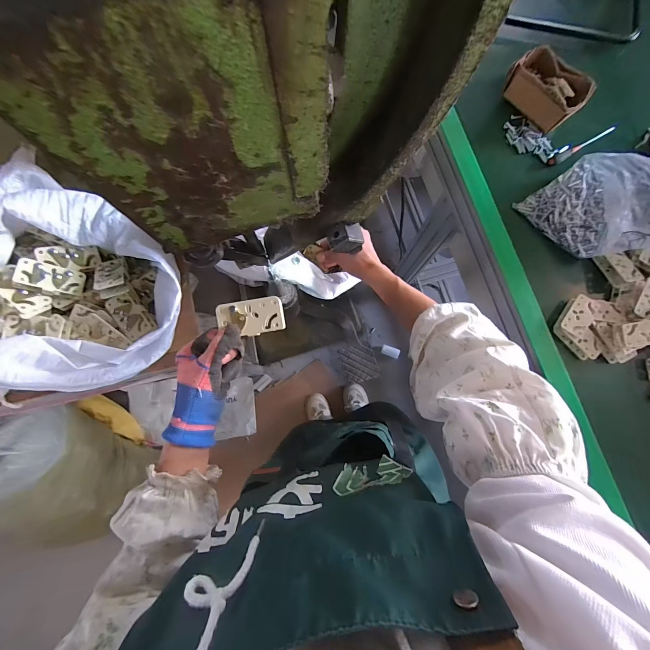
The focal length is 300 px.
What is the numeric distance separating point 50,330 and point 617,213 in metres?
0.994

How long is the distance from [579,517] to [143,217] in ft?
0.955

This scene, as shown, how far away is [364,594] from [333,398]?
1.204 metres

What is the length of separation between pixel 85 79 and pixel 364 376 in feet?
3.986

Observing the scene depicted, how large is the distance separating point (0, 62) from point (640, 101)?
118.5cm

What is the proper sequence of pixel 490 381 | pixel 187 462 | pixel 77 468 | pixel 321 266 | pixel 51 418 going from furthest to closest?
pixel 77 468, pixel 51 418, pixel 321 266, pixel 187 462, pixel 490 381

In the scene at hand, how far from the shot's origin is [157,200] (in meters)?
0.137

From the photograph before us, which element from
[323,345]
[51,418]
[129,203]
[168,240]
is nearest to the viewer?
[129,203]

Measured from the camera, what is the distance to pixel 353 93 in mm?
156

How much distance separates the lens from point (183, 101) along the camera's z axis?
99 millimetres

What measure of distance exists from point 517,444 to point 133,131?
0.295 metres

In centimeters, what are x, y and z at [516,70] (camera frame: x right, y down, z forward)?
(39.4, -52.4, 62.1)

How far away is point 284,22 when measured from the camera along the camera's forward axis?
0.086m

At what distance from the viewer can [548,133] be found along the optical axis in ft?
2.135

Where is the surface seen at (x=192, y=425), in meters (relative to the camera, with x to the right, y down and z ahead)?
(-0.152, 0.116, 0.346)

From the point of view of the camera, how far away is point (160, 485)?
33.0cm

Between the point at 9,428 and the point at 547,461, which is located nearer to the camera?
the point at 547,461

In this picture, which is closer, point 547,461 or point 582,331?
point 547,461

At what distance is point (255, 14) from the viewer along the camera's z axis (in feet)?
0.272

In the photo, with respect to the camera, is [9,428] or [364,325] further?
[364,325]

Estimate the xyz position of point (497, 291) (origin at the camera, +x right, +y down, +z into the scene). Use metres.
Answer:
(0.360, -0.069, 0.627)

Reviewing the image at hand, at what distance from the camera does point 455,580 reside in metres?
0.166

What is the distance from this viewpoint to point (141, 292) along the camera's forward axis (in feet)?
1.691
